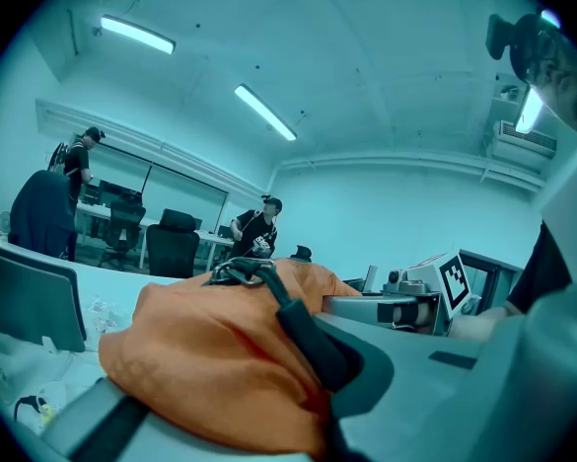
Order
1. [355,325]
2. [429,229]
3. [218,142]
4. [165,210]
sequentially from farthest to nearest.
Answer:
1. [218,142]
2. [429,229]
3. [165,210]
4. [355,325]

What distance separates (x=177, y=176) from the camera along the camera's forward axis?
2.624 meters

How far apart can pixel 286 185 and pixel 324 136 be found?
130.7 cm

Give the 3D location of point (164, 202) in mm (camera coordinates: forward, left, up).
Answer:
(2527, 2509, 594)

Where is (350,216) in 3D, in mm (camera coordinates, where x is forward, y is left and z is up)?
(2284, -998, 238)

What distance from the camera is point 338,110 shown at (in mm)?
1963

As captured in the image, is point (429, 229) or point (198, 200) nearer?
point (429, 229)

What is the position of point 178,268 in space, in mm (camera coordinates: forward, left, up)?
(1160, 1003, -323)

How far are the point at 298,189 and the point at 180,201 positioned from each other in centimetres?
250.6

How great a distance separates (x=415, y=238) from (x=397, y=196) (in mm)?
676

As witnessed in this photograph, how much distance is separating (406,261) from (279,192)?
2.839 meters

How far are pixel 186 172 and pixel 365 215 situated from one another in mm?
3455

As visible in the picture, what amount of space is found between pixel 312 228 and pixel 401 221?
1458 millimetres

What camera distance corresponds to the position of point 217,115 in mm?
2475

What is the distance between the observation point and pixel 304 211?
2859mm

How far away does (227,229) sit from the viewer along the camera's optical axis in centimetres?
325.4

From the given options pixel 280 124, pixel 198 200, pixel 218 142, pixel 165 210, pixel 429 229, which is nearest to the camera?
pixel 165 210

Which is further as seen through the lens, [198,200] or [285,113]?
[198,200]

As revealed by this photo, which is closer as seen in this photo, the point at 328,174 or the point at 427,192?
the point at 427,192

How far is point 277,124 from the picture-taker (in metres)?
2.070

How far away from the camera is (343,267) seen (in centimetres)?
212.7

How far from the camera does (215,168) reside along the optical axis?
259.6cm

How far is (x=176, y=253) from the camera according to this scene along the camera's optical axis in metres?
1.149
